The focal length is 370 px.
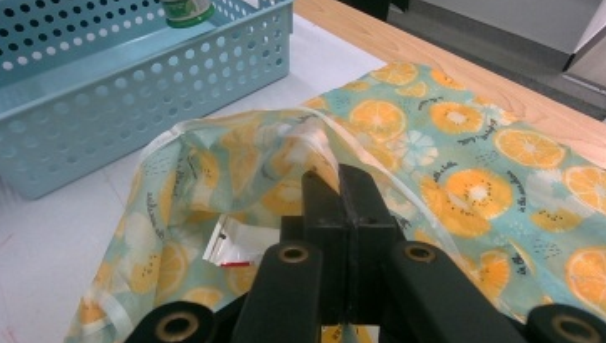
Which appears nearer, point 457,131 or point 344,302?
point 344,302

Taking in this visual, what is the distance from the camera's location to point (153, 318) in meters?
0.061

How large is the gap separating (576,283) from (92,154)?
0.362 m

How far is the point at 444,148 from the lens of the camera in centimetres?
30.4

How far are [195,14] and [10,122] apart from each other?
0.473 feet

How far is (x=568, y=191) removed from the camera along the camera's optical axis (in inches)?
10.22

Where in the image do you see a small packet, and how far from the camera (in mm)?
(230, 243), 214 mm

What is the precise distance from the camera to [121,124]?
0.977 feet

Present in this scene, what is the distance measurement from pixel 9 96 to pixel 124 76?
20.8 centimetres

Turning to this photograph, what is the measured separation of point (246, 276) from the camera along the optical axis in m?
0.228

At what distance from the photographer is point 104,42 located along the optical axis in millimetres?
433

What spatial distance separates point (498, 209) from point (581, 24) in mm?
1429

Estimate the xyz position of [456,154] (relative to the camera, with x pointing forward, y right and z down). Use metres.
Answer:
(0.298, 0.125, -0.014)

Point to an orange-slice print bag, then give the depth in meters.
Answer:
[464,143], 0.301 meters

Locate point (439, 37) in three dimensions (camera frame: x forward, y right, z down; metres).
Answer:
(1.622, 0.607, -0.596)

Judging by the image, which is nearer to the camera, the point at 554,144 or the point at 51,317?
the point at 51,317

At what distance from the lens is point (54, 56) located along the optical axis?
40.8 cm

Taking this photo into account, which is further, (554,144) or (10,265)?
(554,144)

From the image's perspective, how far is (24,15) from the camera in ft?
1.227

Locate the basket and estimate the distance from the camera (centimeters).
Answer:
[114,91], 27.5 centimeters
